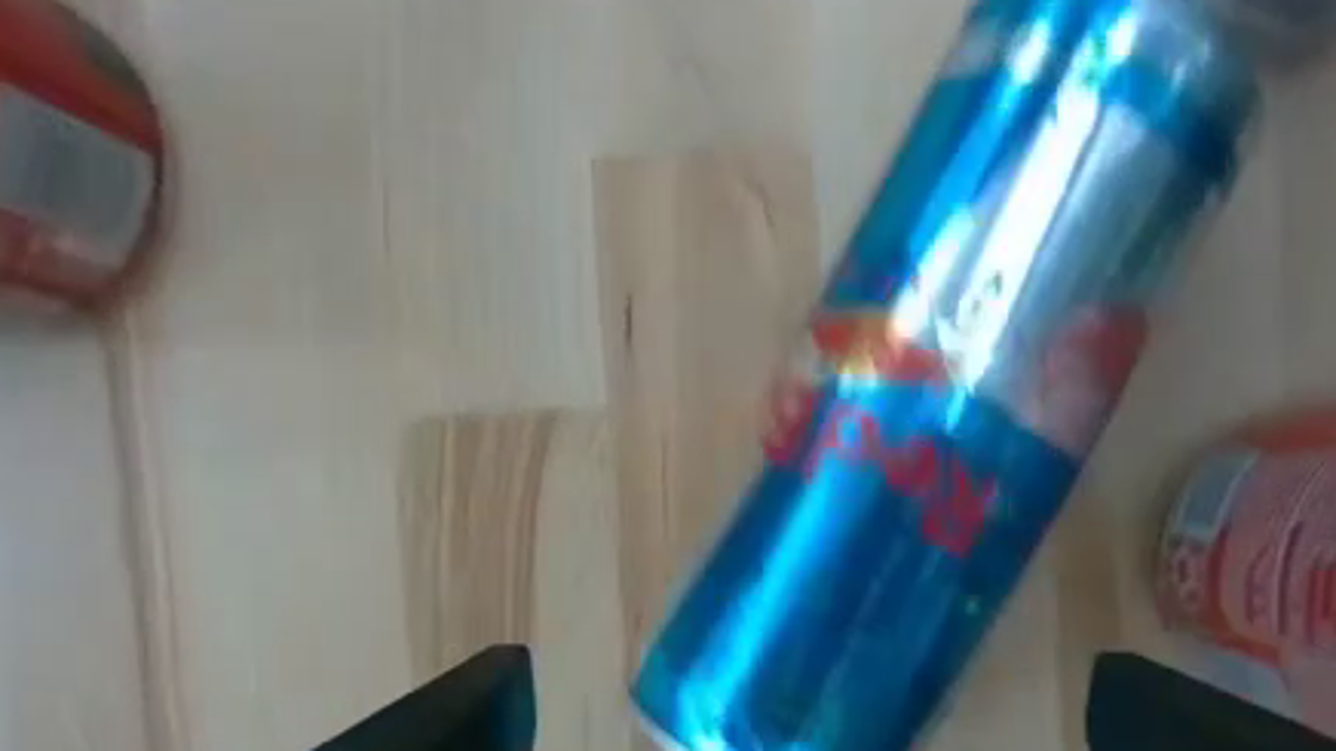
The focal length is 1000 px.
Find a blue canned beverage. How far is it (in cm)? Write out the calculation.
Pixel: (948, 384)
Endpoints: (813, 322), (1079, 462)
Apparent size = √((1079 − 813)² + (462 − 322)²) = 301 px
Actual size ≈ 4.5 cm
Distance from the camera = focal length × actual size ÷ apparent size = 1000 × 4.5 ÷ 301 = 15.0 cm
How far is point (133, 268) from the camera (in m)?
0.20
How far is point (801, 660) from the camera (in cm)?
14.3
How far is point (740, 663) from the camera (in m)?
0.14
